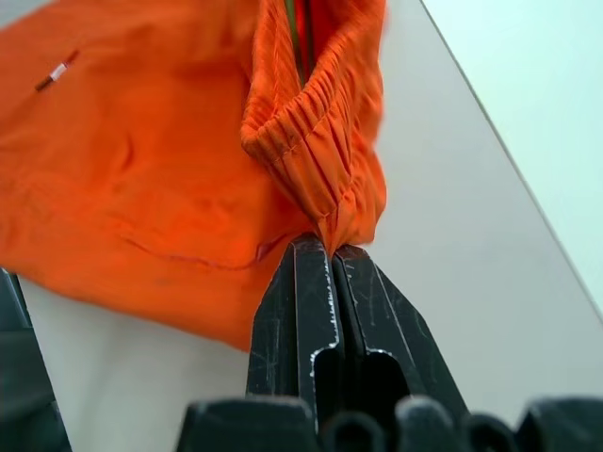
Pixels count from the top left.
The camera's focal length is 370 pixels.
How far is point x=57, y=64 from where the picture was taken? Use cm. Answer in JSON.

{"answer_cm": 21.9}

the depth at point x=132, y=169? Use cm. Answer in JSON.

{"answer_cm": 20.6}

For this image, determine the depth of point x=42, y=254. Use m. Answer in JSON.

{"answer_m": 0.184}

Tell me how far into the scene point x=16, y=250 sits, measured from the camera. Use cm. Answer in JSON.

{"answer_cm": 19.3}

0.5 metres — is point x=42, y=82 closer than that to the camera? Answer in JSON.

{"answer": true}

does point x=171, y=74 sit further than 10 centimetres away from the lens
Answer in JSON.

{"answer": true}

